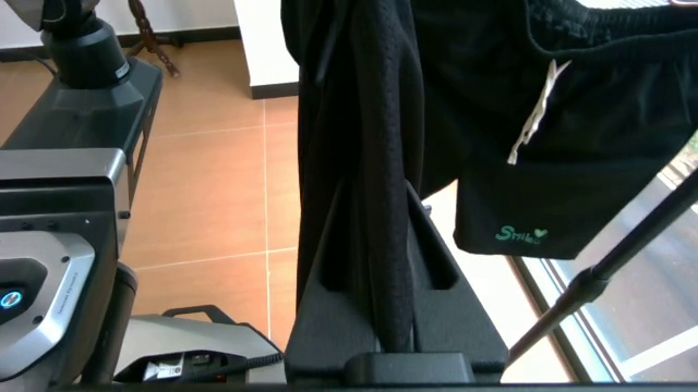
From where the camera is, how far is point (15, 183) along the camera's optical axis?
39.0 cm

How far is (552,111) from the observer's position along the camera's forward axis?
19.92 inches

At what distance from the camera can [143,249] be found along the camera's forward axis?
1385 millimetres

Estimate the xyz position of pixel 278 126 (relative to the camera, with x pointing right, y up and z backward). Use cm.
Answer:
(-38.3, 38.9, -195.2)

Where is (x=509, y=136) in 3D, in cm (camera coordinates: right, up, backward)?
(26.3, 9.7, -56.4)

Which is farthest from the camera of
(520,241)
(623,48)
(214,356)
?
(214,356)

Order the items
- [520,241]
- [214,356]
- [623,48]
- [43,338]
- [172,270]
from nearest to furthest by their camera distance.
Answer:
[43,338] < [623,48] < [520,241] < [214,356] < [172,270]

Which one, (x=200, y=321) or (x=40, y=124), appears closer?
(x=40, y=124)

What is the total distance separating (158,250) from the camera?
1.385 meters

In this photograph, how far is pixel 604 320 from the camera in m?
1.184

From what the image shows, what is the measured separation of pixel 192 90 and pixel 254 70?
444 mm

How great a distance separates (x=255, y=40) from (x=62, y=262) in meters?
1.825

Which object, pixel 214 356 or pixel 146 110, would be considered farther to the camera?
pixel 214 356

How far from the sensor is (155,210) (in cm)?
151.5

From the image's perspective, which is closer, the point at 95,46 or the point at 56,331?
the point at 56,331

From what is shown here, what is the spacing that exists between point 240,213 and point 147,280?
43.5 cm

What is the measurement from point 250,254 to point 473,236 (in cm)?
94.7

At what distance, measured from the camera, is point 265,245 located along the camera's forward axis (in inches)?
56.41

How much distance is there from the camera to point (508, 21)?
1.461 feet

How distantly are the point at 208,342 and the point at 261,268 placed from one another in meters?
0.451

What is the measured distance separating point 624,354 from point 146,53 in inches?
116.52

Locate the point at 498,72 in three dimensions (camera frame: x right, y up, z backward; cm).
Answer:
(21.7, 17.8, -49.8)

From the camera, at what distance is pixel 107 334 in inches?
16.15
